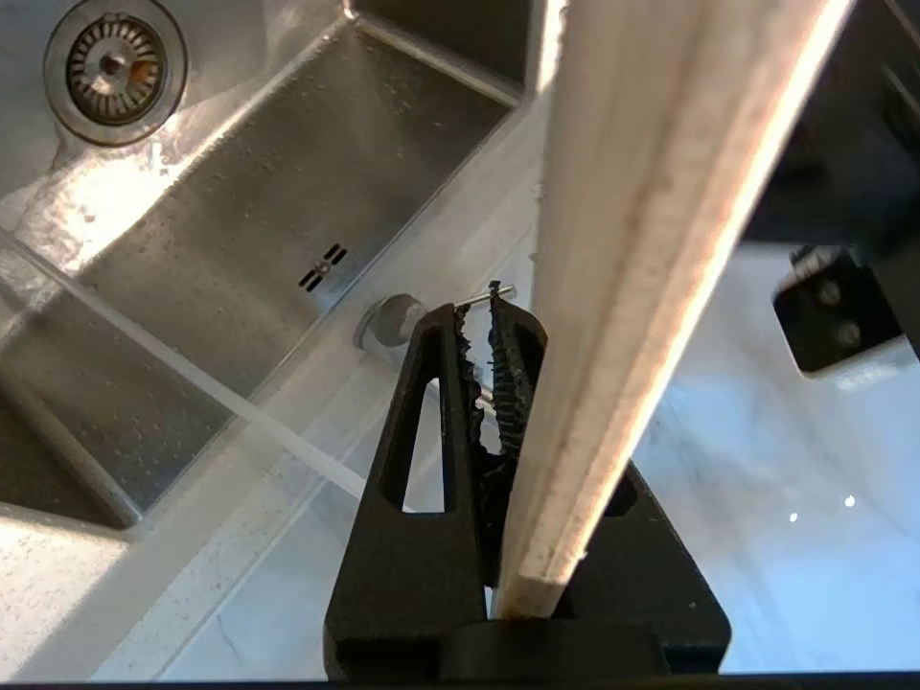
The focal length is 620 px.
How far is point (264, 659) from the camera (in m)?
0.518
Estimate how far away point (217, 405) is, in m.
0.491
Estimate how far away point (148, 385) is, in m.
0.495
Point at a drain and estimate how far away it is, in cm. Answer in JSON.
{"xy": [116, 54], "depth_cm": 46.8}
